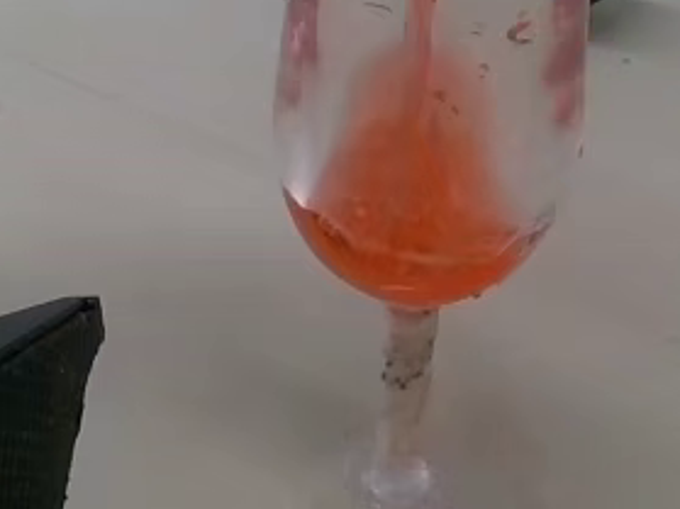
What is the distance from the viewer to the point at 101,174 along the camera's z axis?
43.5 centimetres

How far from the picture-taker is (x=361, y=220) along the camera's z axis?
198 millimetres

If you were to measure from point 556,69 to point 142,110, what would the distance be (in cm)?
33.5

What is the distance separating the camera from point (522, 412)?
0.309 m

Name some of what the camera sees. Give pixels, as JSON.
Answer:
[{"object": "small clear stemmed wine glass", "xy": [410, 261]}]

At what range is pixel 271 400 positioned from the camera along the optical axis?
31.2 cm

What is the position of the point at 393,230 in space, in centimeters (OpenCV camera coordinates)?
(1.1, -0.5, 19.6)

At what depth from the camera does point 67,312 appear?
3.77 inches

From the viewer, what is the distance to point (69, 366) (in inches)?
3.67

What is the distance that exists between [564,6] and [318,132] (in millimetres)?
55

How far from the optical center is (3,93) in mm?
509

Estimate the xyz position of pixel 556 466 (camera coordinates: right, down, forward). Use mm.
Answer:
(65, 64, 289)

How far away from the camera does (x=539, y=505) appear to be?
0.908 feet

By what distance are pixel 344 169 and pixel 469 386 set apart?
14.2cm
